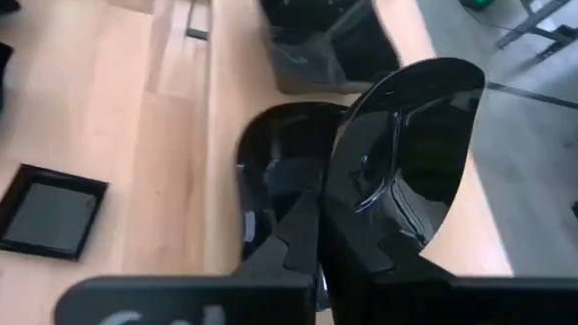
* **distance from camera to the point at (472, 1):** 2.69 meters
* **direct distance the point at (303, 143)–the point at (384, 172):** 0.04 meters
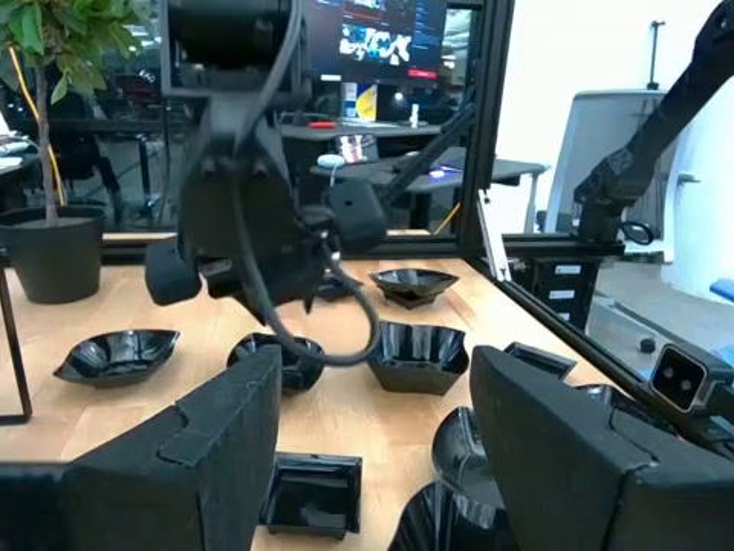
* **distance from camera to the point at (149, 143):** 3.05 meters
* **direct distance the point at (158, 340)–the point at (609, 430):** 0.45 meters
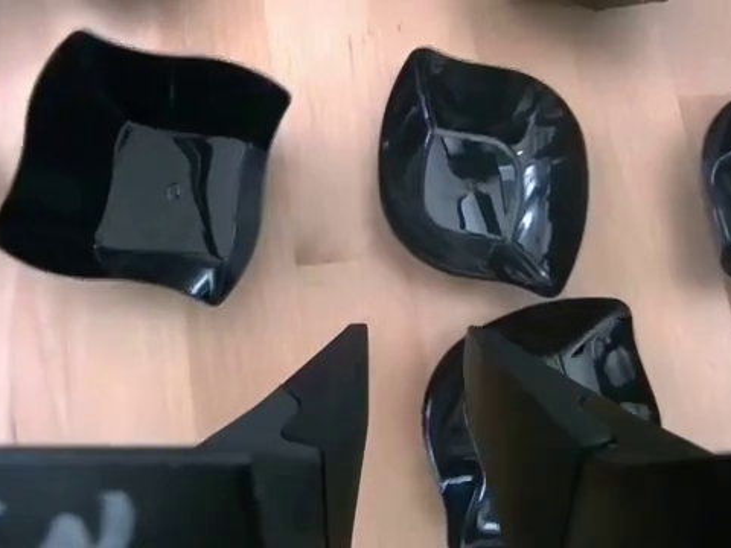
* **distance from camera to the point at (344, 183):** 0.21 meters
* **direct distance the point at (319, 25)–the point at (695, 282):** 0.20 meters
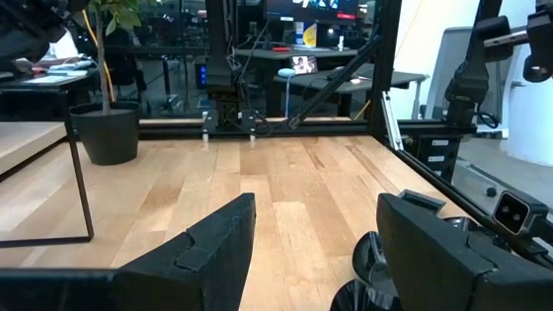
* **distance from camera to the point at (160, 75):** 3.14 meters
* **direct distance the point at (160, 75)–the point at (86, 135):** 2.77 meters
